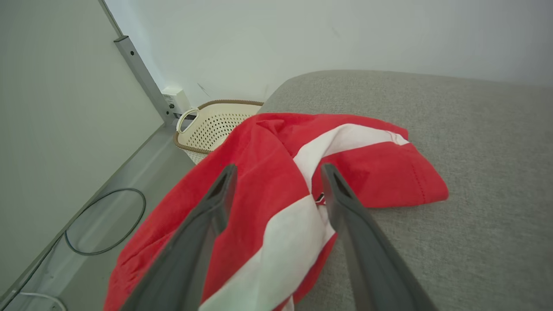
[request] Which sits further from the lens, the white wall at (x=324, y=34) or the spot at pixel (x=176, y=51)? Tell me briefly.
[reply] The spot at pixel (x=176, y=51), I'd say.
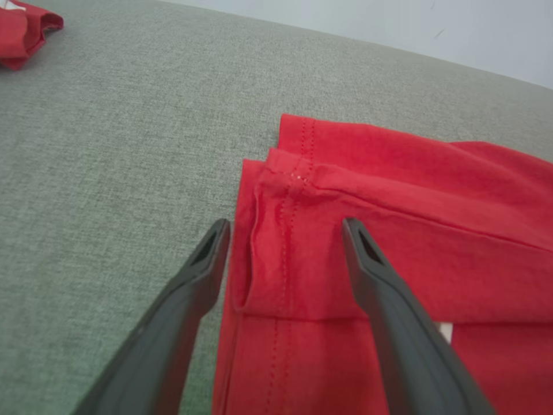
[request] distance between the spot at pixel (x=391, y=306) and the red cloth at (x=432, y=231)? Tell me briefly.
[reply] Roughly 6 centimeters in a straight line.
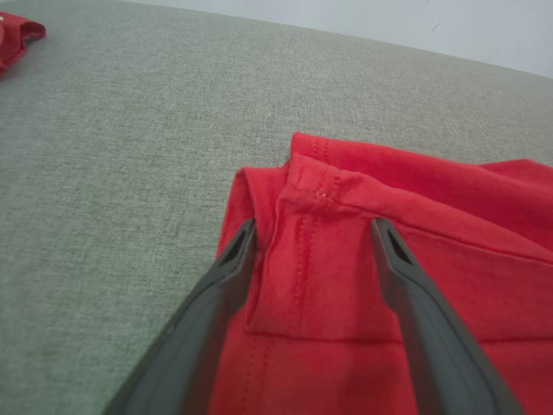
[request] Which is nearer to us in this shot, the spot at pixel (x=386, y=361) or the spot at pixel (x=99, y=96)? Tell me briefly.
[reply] The spot at pixel (x=386, y=361), I think.
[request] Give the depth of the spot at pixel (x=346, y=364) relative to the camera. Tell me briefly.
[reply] 10 centimeters.
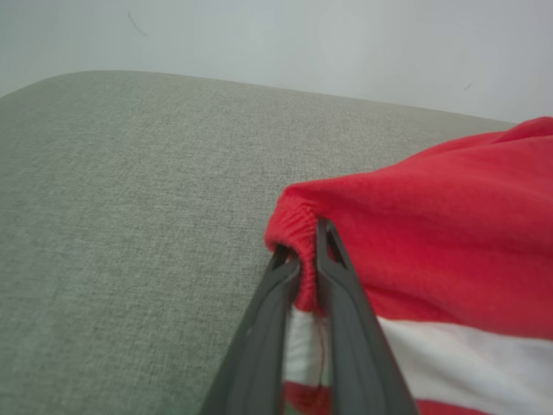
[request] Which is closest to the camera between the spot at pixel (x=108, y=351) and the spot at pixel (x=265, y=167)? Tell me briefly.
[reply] The spot at pixel (x=108, y=351), by the look of it.
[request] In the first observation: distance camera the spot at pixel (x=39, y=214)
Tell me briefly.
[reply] 46 centimeters.
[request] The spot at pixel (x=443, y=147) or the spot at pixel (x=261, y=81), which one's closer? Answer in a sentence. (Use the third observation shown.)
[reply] The spot at pixel (x=443, y=147) is in front.
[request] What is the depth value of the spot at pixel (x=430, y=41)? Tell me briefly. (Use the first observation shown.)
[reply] About 38 centimeters.
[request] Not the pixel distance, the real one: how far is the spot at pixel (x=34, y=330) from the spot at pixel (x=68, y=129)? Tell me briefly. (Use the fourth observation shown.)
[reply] Best guess: 16 centimeters.
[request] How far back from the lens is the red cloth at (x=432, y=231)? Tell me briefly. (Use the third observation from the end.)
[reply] Looks like 11 centimeters.
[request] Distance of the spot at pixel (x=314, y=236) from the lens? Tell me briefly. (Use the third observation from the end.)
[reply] About 11 centimeters from the camera.
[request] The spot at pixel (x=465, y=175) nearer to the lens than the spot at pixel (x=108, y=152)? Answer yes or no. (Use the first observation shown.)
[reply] yes
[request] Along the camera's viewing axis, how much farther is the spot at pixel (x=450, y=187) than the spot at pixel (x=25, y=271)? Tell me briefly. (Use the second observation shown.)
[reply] Approximately 3 centimeters.
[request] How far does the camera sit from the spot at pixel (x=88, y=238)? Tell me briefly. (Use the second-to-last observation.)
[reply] 12 centimeters, roughly.
